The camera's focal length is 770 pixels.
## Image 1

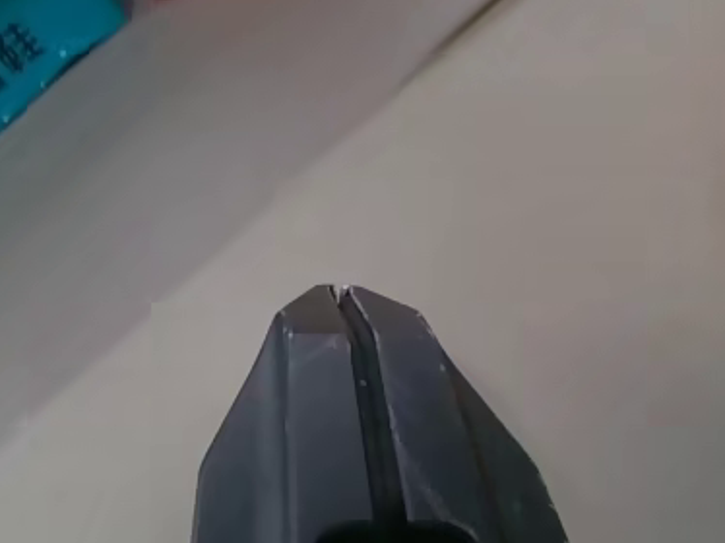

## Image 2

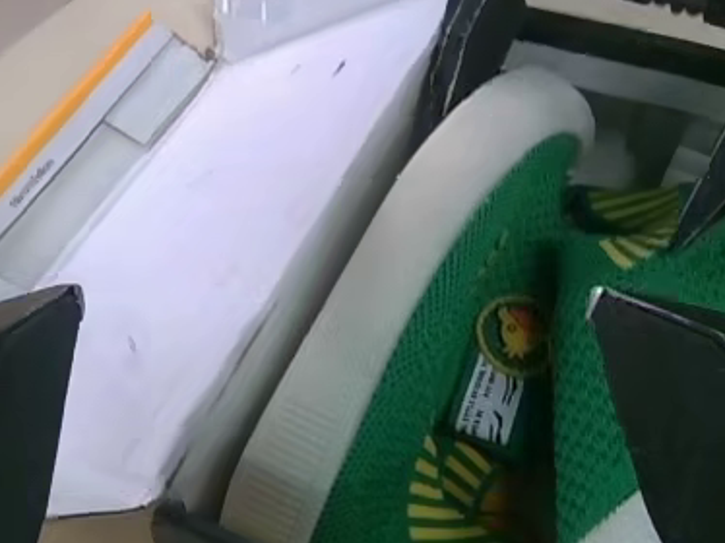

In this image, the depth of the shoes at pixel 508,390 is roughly 202 millimetres.
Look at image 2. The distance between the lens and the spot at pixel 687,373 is 85 millimetres.
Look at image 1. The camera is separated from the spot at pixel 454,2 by 204 millimetres.
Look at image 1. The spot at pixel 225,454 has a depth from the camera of 69 millimetres.
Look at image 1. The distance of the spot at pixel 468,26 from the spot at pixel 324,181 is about 55 millimetres.
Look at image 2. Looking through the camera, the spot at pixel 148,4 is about 337 millimetres away.
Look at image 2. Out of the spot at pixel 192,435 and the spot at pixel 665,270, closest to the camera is the spot at pixel 192,435.
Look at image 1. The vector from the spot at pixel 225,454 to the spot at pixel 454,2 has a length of 165 millimetres.
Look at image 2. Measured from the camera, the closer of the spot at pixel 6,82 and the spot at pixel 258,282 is the spot at pixel 258,282.
